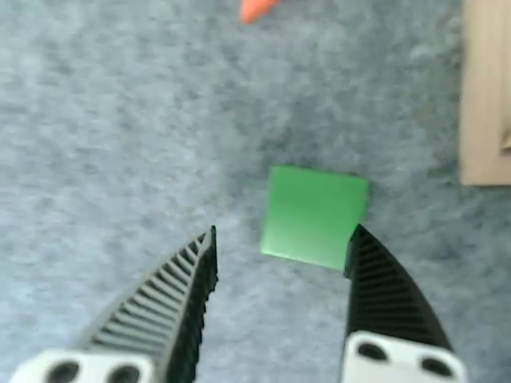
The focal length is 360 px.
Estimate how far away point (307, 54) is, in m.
0.128
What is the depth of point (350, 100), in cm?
12.9
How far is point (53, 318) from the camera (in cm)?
17.5
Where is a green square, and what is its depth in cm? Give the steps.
Position in the image: (314, 211)
Opposite edges: (307, 261), (321, 172)
Apparent span = sqrt((321 - 307)^2 + (261 - 172)^2) = 90 px
True span: about 3.4 cm
Depth = focal length * true span / apparent span = 360 * 3.4 / 90 = 13.6 cm
